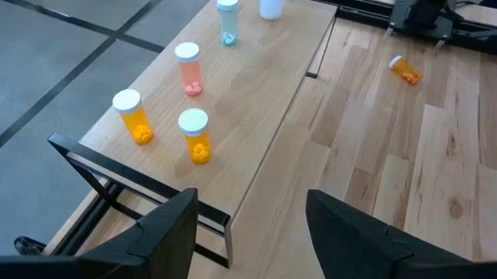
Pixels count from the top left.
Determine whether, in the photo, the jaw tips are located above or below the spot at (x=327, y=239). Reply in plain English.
The jaw tips appear above the spot at (x=327, y=239) in the photo.

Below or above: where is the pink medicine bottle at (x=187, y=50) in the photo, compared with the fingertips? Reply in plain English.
The pink medicine bottle at (x=187, y=50) appears above the fingertips in the photo.

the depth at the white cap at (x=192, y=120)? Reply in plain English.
Roughly 25 centimetres.

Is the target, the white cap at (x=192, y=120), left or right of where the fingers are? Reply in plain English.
Left, as far as I can tell.

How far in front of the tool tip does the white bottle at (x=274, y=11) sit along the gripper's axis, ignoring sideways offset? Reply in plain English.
37 centimetres more.

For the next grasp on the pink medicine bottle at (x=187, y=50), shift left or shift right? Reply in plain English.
It's left for the pink medicine bottle at (x=187, y=50).

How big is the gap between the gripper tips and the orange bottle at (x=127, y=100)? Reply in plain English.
Around 20 centimetres to the orange bottle at (x=127, y=100).

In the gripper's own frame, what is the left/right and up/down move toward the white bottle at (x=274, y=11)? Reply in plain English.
In the end effector's frame, pointing the fingers straight at the white bottle at (x=274, y=11) calls for a shift of 5 centimetres to the right and 11 centimetres up.

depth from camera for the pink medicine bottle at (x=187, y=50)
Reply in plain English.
Its depth is about 30 centimetres.

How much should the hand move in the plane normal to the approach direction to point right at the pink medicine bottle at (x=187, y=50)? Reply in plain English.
You'd move 6 centimetres to the left and 6 centimetres up.

